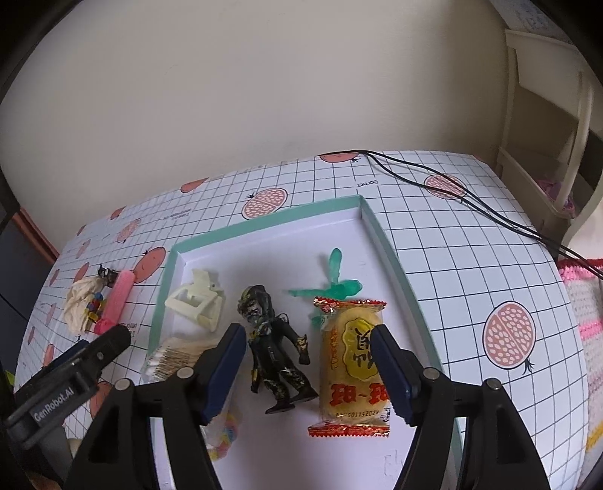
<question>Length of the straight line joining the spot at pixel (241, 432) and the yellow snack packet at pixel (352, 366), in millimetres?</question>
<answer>103 millimetres</answer>
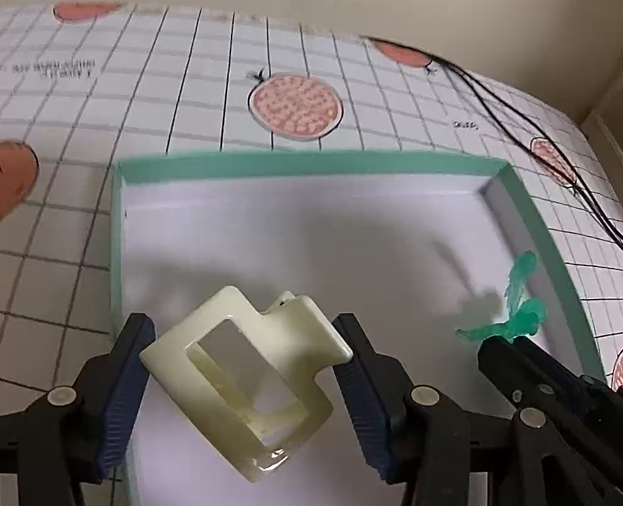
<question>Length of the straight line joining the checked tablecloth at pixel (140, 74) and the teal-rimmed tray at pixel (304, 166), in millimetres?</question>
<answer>137 millimetres</answer>
